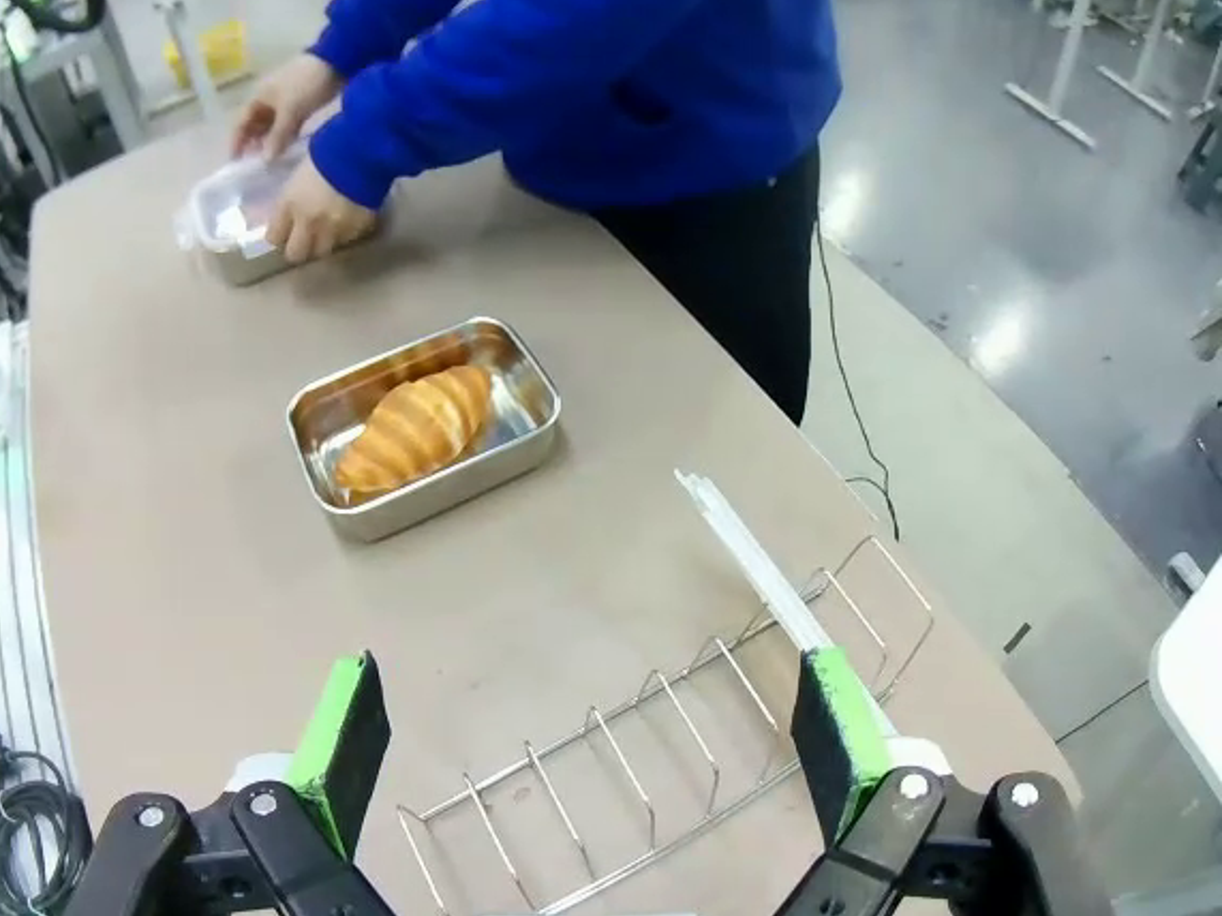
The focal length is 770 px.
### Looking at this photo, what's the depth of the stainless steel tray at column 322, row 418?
About 58.0 centimetres.

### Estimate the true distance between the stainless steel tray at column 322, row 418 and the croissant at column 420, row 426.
About 8.4 centimetres.

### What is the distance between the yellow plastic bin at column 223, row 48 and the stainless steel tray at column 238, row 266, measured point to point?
About 294.1 centimetres.

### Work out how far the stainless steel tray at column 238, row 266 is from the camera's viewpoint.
About 71.0 centimetres.

